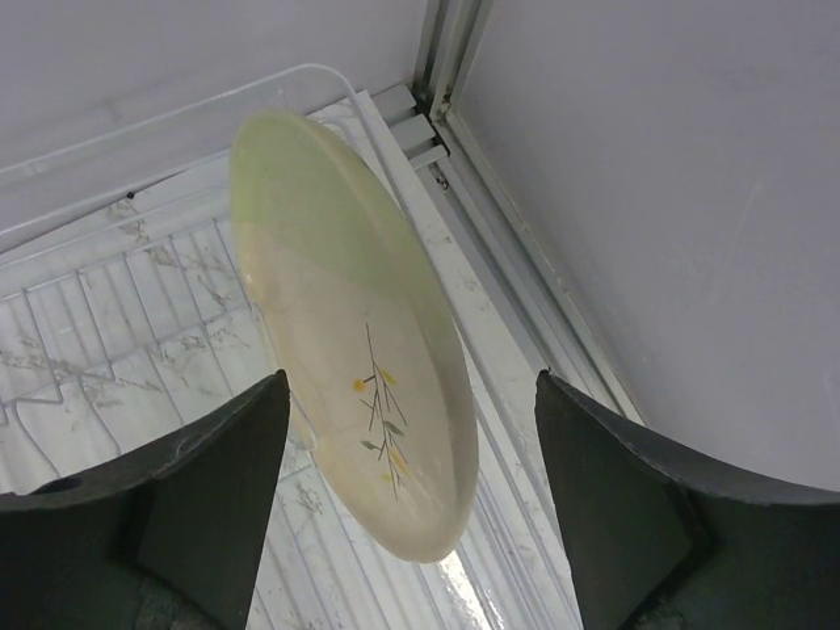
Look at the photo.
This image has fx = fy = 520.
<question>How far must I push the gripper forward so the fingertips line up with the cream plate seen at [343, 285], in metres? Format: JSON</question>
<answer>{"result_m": 0.059}</answer>
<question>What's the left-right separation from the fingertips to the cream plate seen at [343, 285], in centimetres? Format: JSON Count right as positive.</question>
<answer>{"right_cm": -2.7}</answer>
